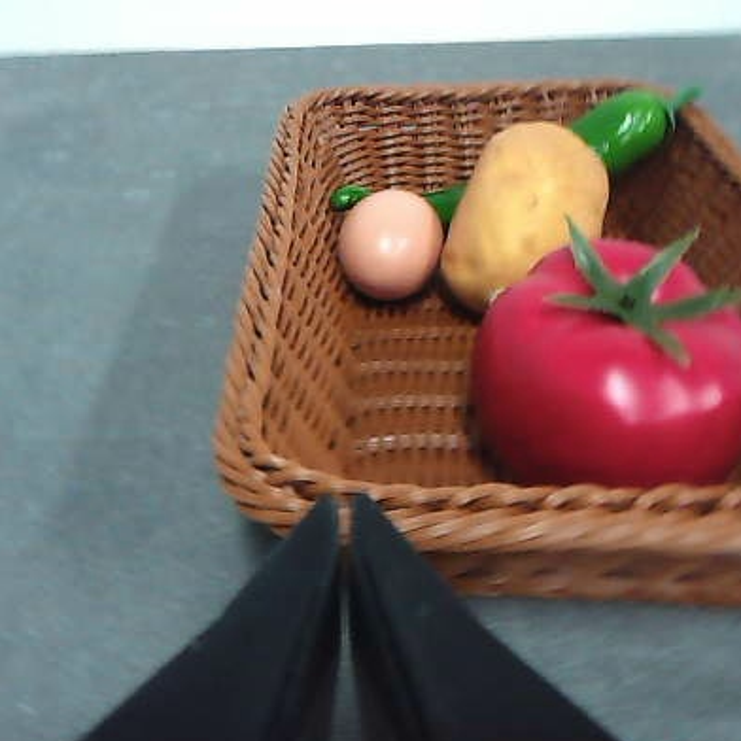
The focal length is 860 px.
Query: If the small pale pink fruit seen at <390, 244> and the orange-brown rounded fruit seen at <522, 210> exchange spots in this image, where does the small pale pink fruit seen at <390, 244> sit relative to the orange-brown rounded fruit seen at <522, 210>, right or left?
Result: right
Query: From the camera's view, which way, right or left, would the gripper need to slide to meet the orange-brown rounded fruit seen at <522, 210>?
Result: right
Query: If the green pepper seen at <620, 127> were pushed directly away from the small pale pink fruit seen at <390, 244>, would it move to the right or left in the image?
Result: right
